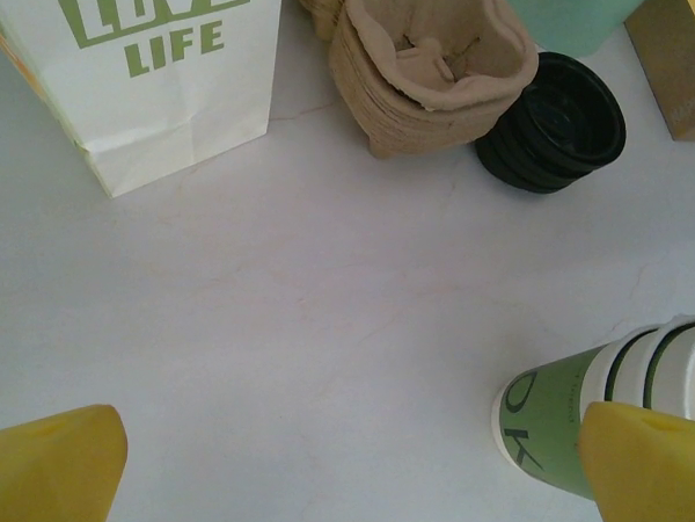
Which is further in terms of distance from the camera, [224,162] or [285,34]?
[285,34]

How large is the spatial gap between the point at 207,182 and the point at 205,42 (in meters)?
0.10

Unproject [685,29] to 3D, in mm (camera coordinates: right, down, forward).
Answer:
(292, -200, 391)

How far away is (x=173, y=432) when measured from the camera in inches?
9.51

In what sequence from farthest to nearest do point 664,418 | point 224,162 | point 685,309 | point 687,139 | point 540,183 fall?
point 687,139 > point 685,309 > point 540,183 > point 224,162 > point 664,418

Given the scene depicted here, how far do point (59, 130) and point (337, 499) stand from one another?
10.85 inches

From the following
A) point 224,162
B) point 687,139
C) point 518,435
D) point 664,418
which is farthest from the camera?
point 687,139

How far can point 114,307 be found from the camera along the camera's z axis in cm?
25.4

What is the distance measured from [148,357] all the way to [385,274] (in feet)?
0.49

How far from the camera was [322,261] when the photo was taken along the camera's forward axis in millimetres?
293

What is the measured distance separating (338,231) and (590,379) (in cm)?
17.0

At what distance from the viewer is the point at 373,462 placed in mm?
261

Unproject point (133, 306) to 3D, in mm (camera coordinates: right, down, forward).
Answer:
(-121, 26, 257)

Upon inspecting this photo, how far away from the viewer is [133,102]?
8.33 inches

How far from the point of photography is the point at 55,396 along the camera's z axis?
23.4cm

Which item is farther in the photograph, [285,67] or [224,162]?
[285,67]

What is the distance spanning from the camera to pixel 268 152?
30.8 cm

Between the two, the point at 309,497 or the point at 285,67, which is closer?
the point at 309,497

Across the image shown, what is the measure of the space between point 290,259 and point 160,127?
0.11 meters

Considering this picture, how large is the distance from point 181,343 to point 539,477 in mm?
208

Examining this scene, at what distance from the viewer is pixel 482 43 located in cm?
28.4

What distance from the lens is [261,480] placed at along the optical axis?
244mm

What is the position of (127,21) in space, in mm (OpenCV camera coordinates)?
(-86, -94, 175)
